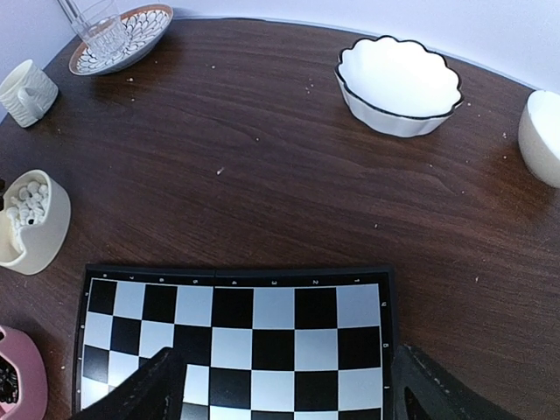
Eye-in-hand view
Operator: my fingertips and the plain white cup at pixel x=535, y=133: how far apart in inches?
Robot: 11.7
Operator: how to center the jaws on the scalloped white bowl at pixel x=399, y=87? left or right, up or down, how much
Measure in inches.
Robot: right: 5.2 and up: 3.6
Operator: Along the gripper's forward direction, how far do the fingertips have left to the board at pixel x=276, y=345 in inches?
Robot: 3.3
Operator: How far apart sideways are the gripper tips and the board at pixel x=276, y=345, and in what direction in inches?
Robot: left: 0.3
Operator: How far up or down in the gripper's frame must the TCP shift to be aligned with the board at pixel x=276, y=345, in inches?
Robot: down: 3.4
